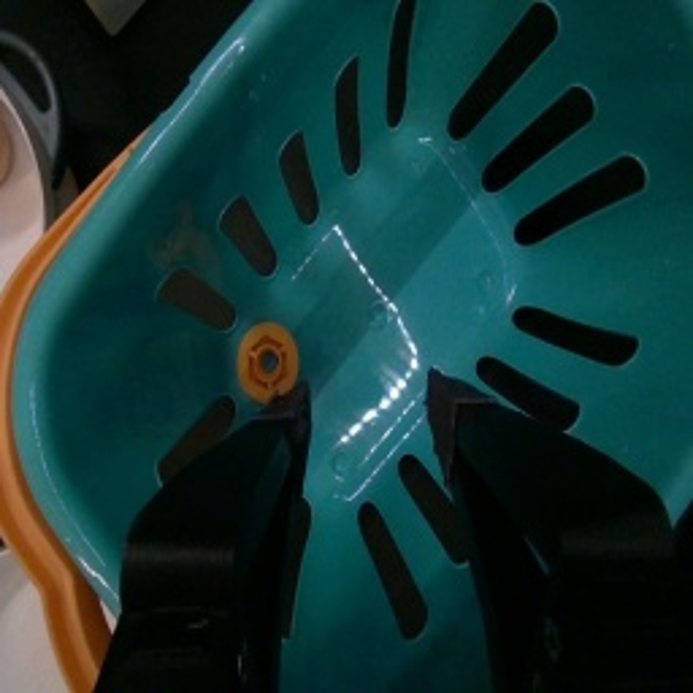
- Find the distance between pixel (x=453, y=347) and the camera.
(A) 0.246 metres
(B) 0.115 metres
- (A) 0.246 metres
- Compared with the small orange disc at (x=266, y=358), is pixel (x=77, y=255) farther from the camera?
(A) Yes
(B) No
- (B) No
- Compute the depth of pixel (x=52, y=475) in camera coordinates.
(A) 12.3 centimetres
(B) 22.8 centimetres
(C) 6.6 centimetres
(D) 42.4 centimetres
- (A) 12.3 centimetres
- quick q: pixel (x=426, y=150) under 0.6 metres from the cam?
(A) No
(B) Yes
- (B) Yes
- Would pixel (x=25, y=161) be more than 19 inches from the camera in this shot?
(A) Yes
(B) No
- (B) No
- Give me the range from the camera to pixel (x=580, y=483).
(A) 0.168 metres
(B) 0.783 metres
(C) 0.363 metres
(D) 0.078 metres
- (D) 0.078 metres
